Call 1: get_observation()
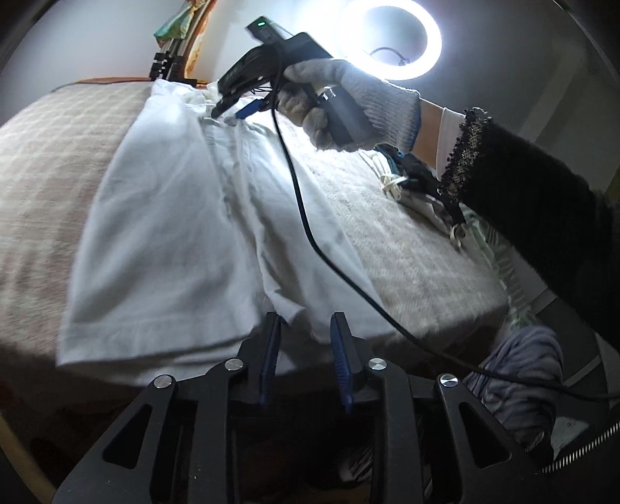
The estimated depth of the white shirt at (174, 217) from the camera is 148 mm.
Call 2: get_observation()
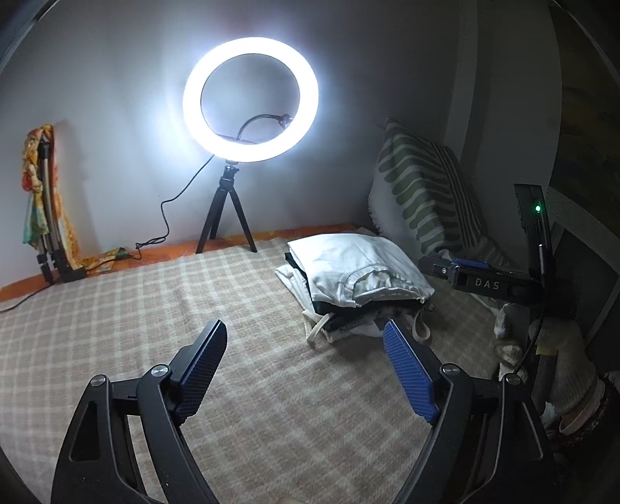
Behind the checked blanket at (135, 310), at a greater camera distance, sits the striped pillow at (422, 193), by 320 mm.
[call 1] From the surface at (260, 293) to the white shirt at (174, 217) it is 82 mm.
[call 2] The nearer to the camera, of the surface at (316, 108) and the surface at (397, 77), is the surface at (316, 108).
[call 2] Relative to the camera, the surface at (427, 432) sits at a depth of 220 mm.
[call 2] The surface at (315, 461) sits 189 mm from the camera.
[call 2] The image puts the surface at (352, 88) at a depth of 535 mm.
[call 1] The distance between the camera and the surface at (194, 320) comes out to 111 mm.
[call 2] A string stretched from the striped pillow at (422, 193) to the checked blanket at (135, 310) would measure 768 mm.
